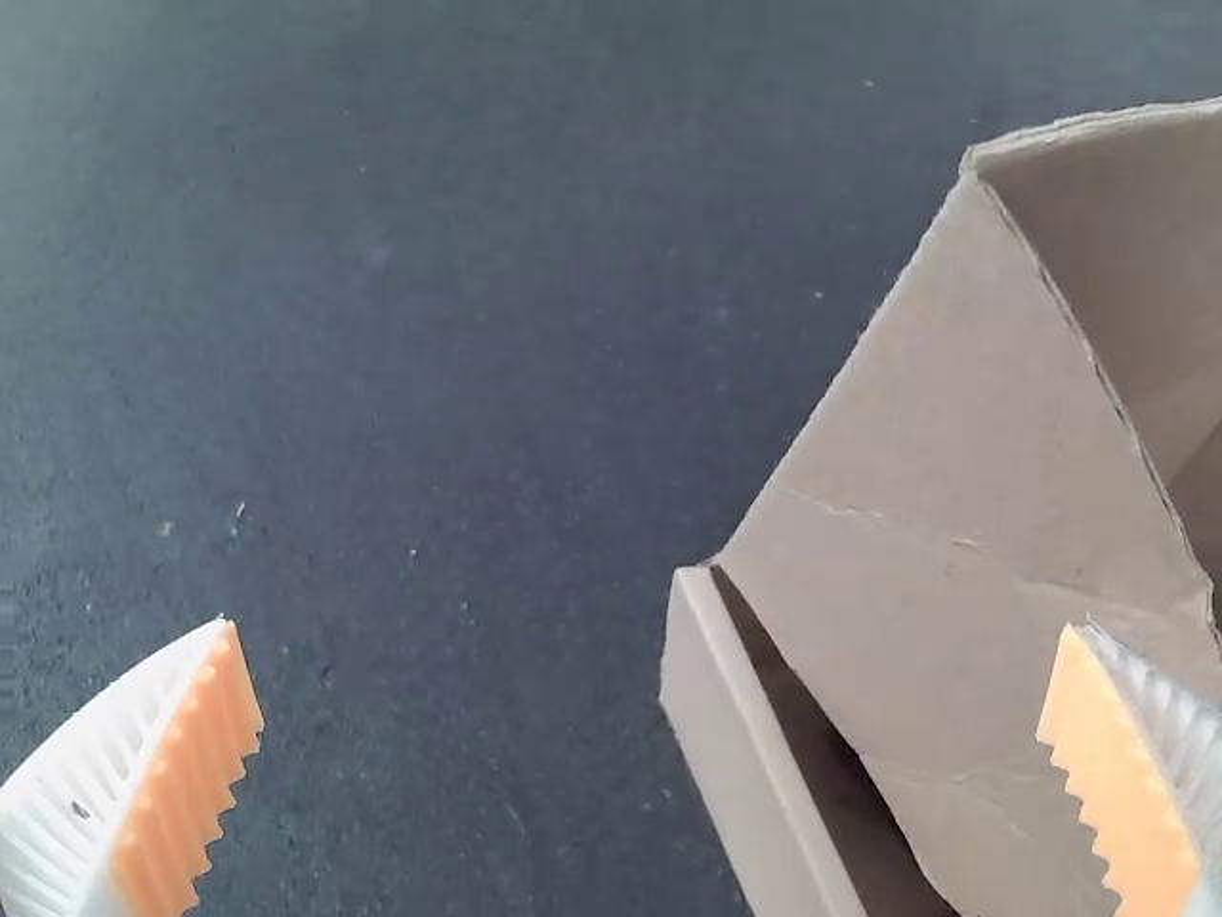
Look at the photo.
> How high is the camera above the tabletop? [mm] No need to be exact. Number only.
263
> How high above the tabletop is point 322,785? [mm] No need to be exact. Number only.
0
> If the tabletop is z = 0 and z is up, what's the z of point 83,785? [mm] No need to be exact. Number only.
165
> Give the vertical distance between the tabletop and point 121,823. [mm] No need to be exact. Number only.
168
